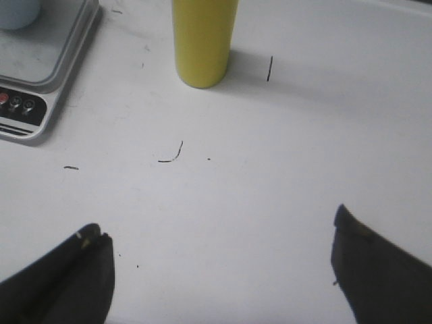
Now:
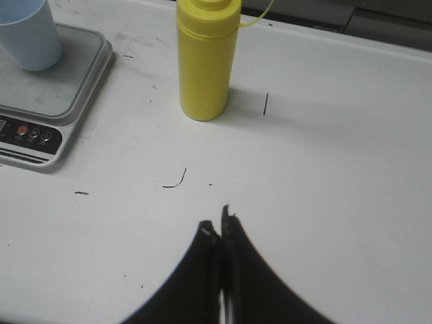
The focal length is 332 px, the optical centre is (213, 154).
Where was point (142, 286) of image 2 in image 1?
[137, 266]
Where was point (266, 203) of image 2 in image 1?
[268, 179]
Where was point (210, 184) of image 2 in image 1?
[208, 159]
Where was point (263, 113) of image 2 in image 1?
[267, 80]
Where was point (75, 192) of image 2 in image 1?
[64, 167]
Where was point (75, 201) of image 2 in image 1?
[65, 177]
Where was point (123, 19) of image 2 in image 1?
out of view
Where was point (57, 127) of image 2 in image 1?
[40, 95]
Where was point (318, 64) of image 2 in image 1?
[329, 23]
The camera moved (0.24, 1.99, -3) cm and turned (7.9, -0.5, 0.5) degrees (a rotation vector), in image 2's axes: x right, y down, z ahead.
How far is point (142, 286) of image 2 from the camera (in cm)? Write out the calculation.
In image 1: (137, 266)
Lens distortion: small
Corrected for the turn = (137, 266) rotated by (-7.9, 0.5, -0.5) degrees = (137, 320)
Shift in y = 320 - 286 = 34 px
Pixels from centre = 320 - 154 = 166 px
Depth = (focal length * move down - pixels from centre * move ahead) / shift = (332 * 1.99 - 166 * (-3)) / 34 = (660.68 - (-498)) / 34 = 1158.68 / 34 = 34.1 cm
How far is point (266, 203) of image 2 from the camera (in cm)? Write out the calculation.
In image 1: (268, 179)
Lens distortion: small
Corrected for the turn = (268, 179) rotated by (-7.9, 0.5, -0.5) degrees = (273, 225)
Shift in y = 225 - 203 = 22 px
Pixels from centre = 225 - 154 = 71 px
Depth = (focal length * move down - pixels from centre * move ahead) / shift = (332 * 1.99 - 71 * (-3)) / 22 = (660.68 - (-213)) / 22 = 873.68 / 22 = 39.7 cm
